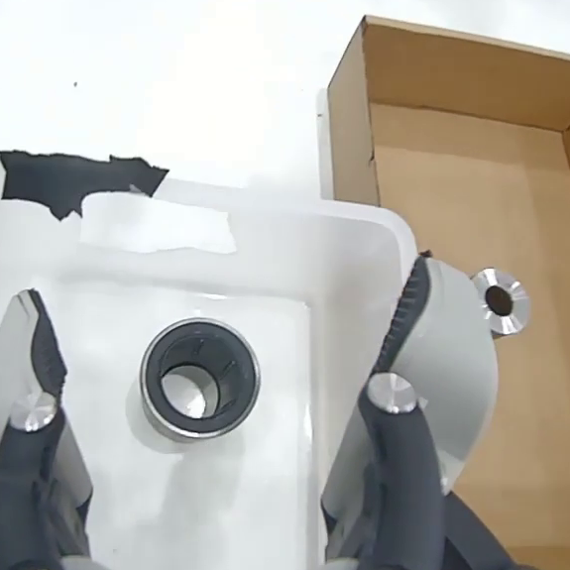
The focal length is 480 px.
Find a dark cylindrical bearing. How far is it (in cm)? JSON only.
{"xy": [192, 359], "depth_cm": 22.6}
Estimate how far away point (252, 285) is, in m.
0.28
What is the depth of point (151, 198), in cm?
20.3
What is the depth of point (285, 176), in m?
0.33
